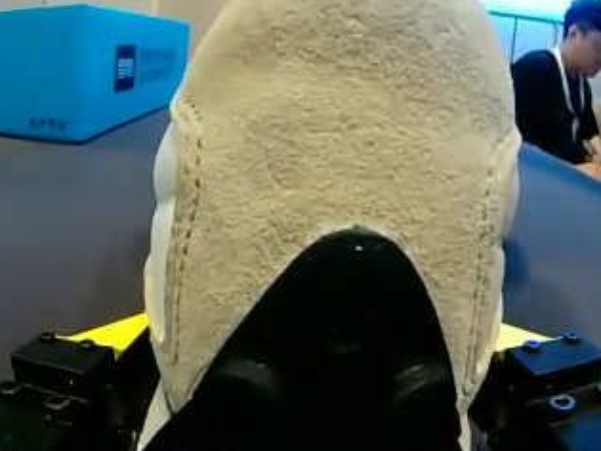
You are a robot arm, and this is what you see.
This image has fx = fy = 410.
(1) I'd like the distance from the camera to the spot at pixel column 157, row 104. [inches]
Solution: Around 21.7 in.
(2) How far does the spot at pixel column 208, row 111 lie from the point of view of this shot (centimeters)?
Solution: Around 6.0 cm.
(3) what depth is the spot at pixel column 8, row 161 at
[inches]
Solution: Around 11.3 in.
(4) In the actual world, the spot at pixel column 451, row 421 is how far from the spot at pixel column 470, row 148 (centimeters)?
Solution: Around 4.4 cm.
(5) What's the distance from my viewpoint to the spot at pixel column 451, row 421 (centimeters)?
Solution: Around 5.6 cm.
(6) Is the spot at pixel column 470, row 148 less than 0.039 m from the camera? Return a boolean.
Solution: False
